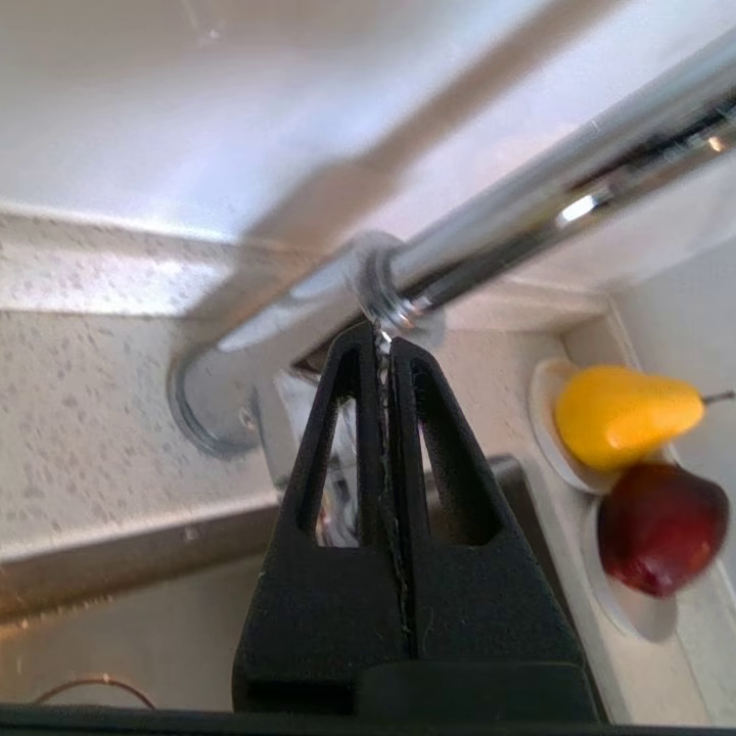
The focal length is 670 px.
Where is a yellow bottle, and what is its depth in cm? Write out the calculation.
Position in the image: (626, 410)
Edges: (628, 465), (649, 375)
Apparent span = √((649 - 628)² + (465 - 375)²) = 92 px
True span ≈ 6.3 cm
Depth = focal length · true span / apparent span = 670 · 6.3 / 92 = 45.9 cm
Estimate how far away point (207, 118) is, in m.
0.187
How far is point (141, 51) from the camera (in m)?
0.157
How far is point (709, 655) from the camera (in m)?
0.467
